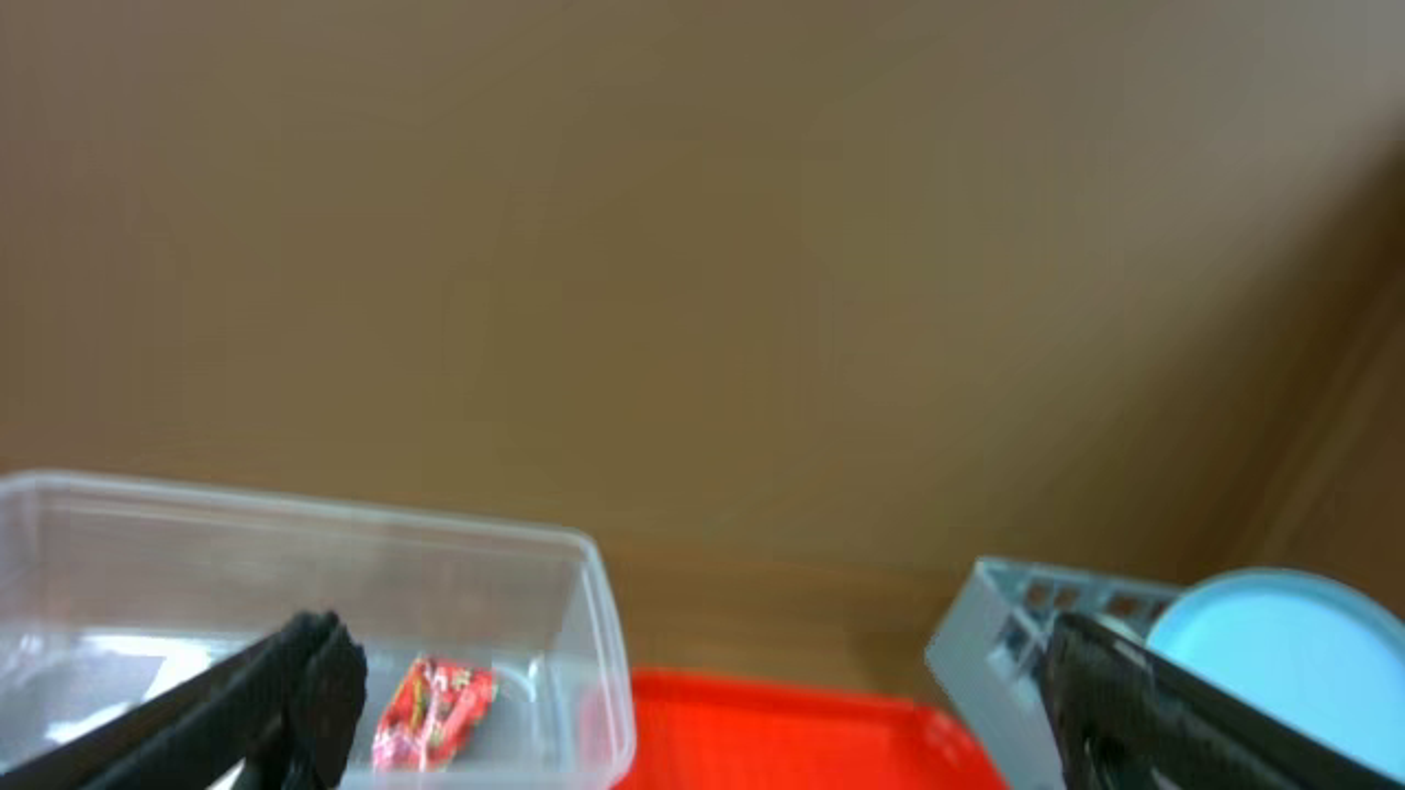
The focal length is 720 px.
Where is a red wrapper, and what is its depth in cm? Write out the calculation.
Position in the image: (446, 692)
Endpoints: (393, 696), (466, 740)
Apparent size = √((466 - 393)² + (740 - 696)²) = 85 px
Physical size ≈ 5.1 cm
Depth = focal length · physical size / apparent size = 720 · 5.1 / 85 = 43.2 cm
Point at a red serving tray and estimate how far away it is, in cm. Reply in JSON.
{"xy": [734, 734], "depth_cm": 48.3}
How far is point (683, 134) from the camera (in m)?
0.546
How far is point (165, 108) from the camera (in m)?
0.455
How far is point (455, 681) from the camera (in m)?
0.436
